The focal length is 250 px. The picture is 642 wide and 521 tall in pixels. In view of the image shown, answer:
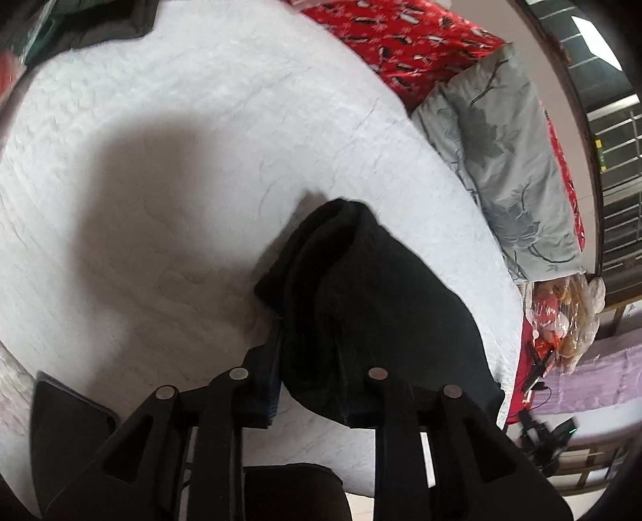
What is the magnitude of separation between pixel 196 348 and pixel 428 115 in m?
0.479

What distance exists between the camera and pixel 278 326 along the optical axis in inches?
4.38

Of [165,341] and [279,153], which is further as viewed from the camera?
[279,153]

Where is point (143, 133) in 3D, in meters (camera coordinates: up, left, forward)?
(0.086, 0.110, 0.120)

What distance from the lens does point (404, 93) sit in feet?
1.305

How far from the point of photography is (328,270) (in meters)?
0.142

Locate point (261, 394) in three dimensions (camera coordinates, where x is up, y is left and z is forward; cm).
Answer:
(-4.2, 1.6, 7.1)

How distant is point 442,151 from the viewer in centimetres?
37.9

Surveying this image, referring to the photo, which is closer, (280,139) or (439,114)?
(280,139)

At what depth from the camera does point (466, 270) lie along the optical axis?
0.315 meters

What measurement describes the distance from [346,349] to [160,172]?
142mm

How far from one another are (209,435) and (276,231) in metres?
0.128

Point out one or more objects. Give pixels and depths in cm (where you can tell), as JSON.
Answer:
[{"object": "white quilted bed", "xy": [201, 120], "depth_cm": 14.3}, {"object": "black pants", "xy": [381, 305]}, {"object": "grey pillow", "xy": [502, 160], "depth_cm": 33.2}]

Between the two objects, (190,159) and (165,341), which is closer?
(165,341)

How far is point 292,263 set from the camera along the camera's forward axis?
0.463 ft

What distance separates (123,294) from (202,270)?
0.161 ft

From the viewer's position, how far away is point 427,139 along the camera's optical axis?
14.81 inches

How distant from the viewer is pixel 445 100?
0.325 m
